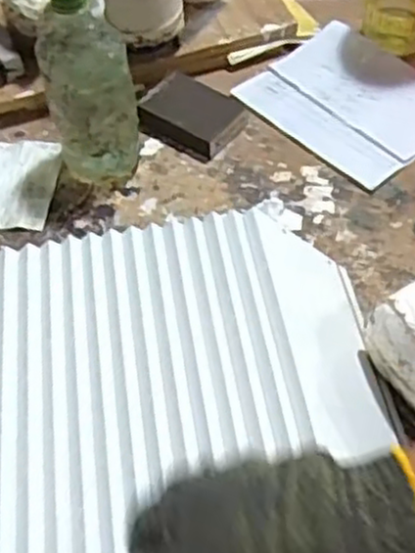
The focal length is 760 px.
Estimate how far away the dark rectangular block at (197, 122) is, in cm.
80.2
